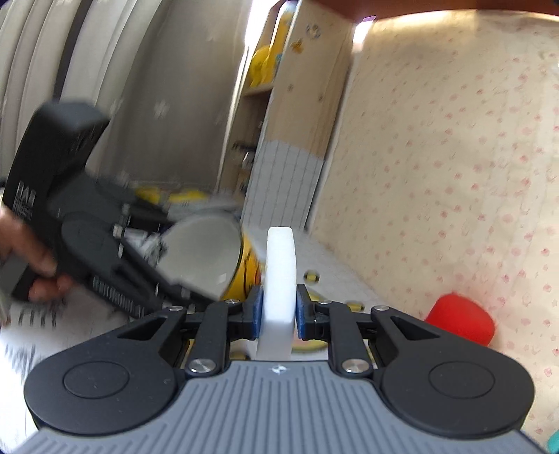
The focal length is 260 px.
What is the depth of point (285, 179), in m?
0.467
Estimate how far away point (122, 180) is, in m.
0.518
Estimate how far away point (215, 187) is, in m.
0.644
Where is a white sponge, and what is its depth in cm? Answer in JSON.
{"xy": [280, 278], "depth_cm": 12.3}
